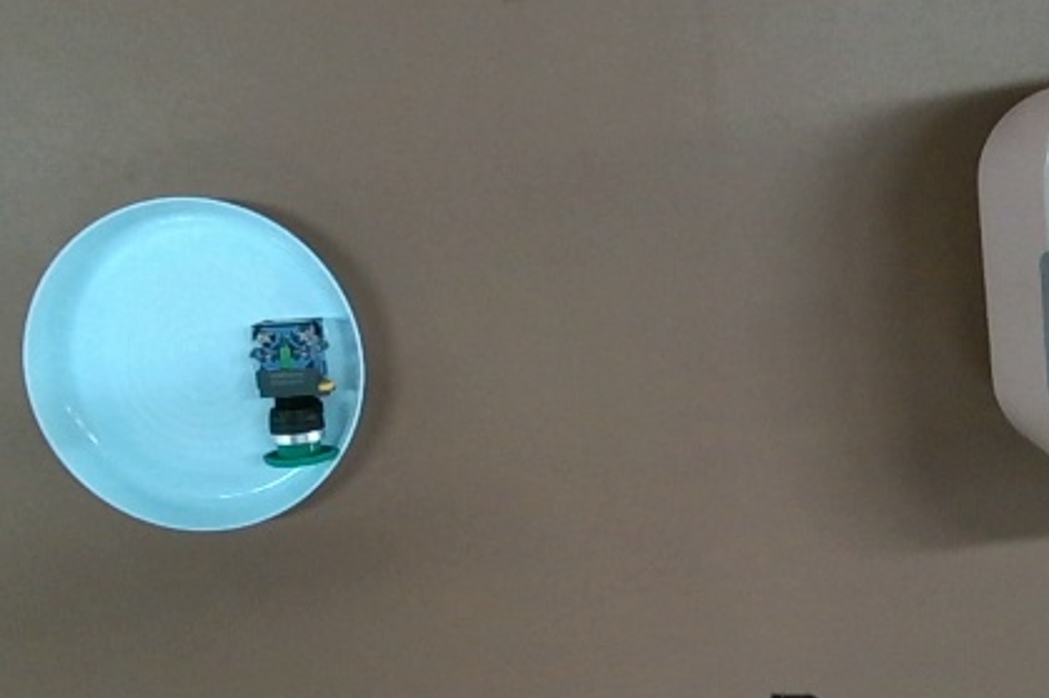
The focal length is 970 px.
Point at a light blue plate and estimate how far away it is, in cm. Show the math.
Location: (148, 406)
Edges: (23, 364), (364, 364)
Span in the image = 364 - 23 = 341 px
True span: about 18.5 cm
Distance from the camera = focal length * true span / span in the image = 970 * 18.5 / 341 = 52.6 cm
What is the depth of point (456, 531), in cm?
55.9
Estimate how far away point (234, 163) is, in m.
0.523
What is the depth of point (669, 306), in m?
0.538
